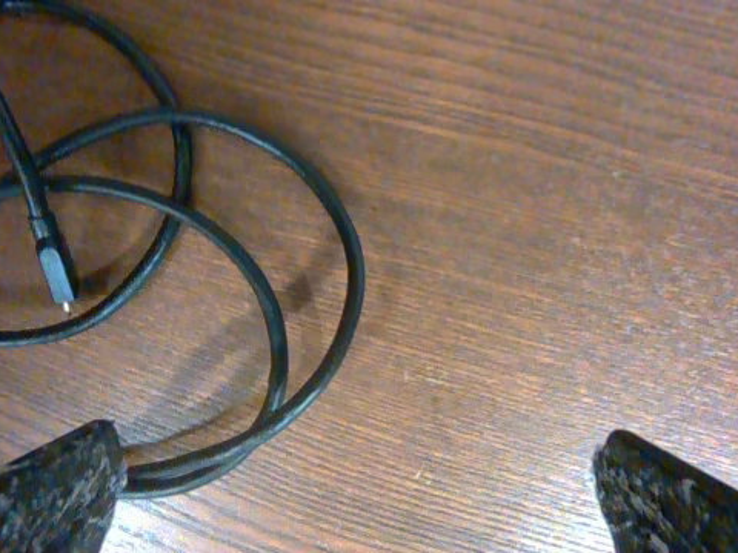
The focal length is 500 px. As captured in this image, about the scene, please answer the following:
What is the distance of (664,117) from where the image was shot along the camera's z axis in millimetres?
165

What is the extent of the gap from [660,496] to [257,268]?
0.130m

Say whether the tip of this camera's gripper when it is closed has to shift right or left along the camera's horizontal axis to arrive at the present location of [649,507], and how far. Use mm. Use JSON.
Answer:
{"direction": "right", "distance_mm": 47}

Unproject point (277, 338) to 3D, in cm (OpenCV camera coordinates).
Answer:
(-3.1, 2.1, 17.0)

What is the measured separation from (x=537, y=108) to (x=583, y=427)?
11.0 cm

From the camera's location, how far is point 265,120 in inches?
6.91

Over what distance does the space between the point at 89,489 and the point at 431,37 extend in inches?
6.35

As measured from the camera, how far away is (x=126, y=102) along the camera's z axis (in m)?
0.179

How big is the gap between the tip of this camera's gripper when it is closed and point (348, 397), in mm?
81

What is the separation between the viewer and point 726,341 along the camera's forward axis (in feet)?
0.541

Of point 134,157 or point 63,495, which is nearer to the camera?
point 63,495

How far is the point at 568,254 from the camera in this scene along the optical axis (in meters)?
0.168

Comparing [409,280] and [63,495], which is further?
[409,280]

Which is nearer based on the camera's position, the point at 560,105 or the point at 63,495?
the point at 63,495

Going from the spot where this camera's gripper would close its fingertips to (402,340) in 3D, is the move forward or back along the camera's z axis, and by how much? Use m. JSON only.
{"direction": "forward", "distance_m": 0.079}

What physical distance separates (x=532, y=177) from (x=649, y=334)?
0.066 m

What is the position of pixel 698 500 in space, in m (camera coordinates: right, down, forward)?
(0.047, 0.032, 0.070)

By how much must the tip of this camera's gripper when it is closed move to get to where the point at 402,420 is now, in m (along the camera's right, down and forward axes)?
(0.012, 0.016, 0.079)

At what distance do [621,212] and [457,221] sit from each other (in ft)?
0.180

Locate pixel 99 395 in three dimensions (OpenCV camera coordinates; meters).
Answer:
(-0.100, 0.044, 0.183)

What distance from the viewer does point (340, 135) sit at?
0.569 ft

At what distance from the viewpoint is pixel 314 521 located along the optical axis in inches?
7.02

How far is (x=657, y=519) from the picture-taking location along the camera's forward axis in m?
0.079

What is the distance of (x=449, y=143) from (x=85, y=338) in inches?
5.88

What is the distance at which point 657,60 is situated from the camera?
164mm
